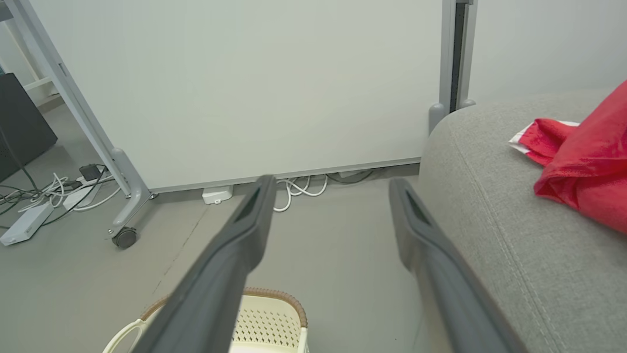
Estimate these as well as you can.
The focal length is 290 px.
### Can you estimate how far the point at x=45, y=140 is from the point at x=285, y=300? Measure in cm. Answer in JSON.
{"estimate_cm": 217.6}

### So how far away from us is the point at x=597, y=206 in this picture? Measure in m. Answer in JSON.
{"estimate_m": 0.208}

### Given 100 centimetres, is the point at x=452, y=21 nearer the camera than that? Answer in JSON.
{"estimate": true}

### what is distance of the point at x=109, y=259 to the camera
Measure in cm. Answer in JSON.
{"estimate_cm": 87.0}

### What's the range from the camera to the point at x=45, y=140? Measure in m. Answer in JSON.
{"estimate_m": 1.832}

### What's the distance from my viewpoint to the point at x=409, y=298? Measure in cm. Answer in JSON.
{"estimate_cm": 57.5}

